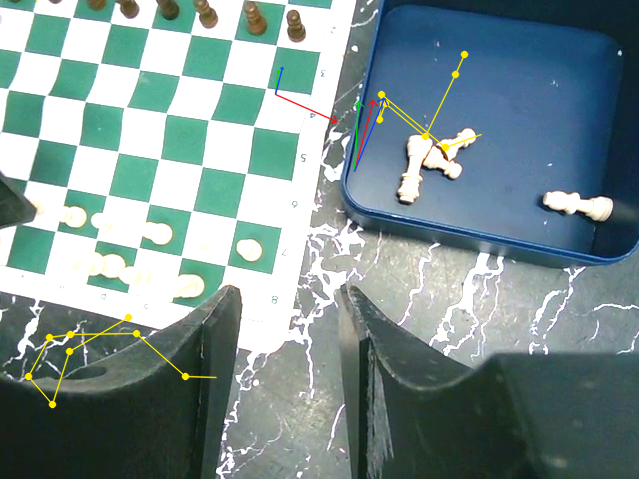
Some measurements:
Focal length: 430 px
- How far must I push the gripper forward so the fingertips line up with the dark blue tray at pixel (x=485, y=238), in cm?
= 9.3
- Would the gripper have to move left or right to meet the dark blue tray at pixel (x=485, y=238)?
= right
